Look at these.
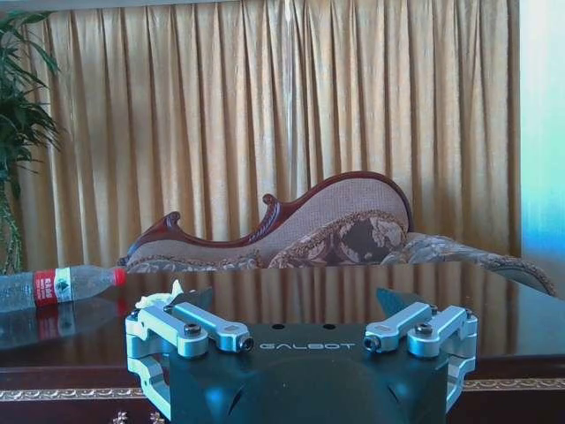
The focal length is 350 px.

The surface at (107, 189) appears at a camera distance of 2.54 m.
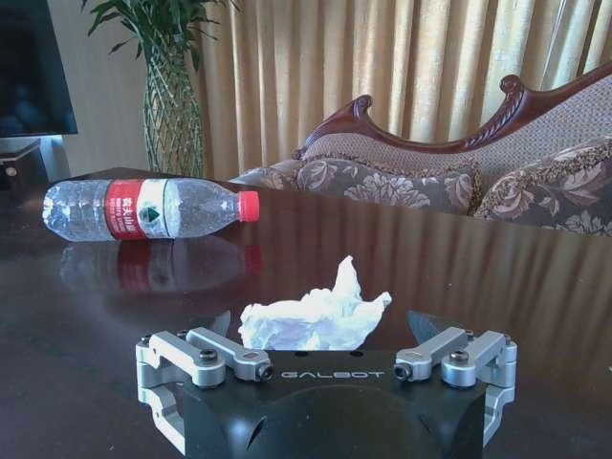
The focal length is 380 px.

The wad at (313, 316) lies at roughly 0.21 m from the camera.
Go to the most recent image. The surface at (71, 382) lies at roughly 0.21 m from the camera.
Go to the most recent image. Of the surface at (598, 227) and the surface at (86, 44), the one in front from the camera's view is the surface at (598, 227).
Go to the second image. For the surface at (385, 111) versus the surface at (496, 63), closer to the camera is the surface at (496, 63).
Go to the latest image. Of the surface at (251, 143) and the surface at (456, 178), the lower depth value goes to the surface at (456, 178).
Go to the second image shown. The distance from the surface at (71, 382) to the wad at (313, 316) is 0.14 m.
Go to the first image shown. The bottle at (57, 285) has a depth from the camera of 0.59 m.
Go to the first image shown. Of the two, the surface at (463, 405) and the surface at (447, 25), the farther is the surface at (447, 25).
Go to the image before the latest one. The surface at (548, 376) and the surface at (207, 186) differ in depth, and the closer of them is the surface at (548, 376).
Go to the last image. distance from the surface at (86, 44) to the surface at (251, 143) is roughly 1.15 m
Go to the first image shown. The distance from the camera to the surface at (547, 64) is 1.82 m.
